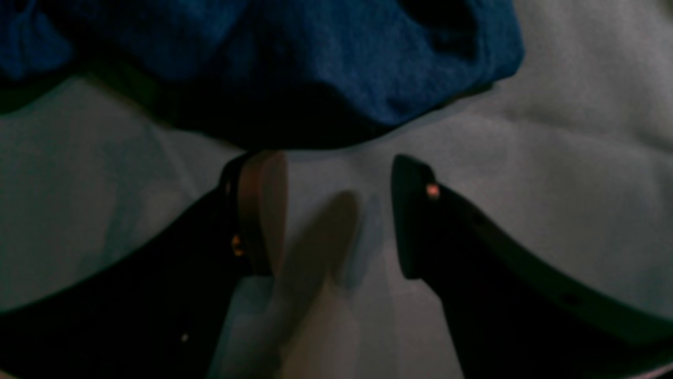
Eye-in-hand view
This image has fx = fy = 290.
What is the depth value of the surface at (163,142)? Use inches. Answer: Approximately 4.7 in.
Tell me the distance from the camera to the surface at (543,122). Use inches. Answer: Approximately 5.7 in.
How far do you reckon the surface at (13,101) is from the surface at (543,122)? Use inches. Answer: I'd say 9.2 in.
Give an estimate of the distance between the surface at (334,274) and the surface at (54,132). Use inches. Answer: roughly 5.1 in
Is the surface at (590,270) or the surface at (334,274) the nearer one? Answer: Should be the surface at (334,274).
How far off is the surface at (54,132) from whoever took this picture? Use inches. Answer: The surface at (54,132) sits about 4.5 in away.
